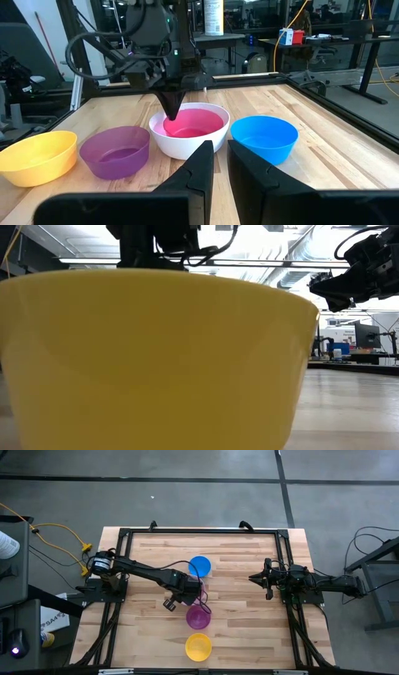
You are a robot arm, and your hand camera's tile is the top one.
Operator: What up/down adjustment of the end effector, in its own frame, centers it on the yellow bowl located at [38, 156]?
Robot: Offset is 157 millimeters down.
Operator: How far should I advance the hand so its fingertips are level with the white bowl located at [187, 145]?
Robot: About 195 millimeters along the axis.
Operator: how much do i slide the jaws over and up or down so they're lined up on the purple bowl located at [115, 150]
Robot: Move the gripper 188 millimeters left and 159 millimeters down.
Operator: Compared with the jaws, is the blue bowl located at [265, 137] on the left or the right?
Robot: Should be right.
